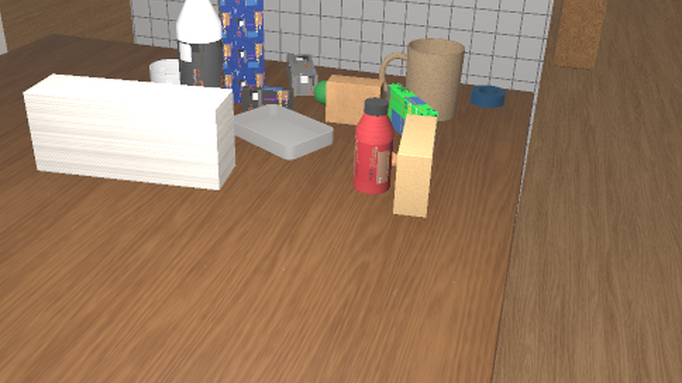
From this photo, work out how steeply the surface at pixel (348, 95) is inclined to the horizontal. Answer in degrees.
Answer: 90
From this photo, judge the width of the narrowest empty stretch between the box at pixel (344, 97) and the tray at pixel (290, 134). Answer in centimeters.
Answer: 4.1
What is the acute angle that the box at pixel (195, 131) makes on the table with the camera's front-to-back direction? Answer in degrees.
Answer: 82
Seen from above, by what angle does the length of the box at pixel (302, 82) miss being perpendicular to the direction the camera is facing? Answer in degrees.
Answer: 82
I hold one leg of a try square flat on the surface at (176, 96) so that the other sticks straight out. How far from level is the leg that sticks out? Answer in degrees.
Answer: 90
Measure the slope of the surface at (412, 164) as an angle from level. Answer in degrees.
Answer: 89
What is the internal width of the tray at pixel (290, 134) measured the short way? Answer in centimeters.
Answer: 9.0
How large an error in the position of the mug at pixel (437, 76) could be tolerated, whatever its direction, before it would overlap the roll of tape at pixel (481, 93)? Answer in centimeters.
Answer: 4.4
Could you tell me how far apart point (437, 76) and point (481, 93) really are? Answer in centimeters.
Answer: 13.1
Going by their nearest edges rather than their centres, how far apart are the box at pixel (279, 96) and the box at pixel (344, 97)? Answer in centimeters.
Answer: 5.5
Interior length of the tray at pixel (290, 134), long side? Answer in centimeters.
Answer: 13.5
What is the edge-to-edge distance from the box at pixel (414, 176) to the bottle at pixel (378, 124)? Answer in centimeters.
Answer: 1.1
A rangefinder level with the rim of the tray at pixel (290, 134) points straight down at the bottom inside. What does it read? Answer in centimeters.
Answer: 1.9
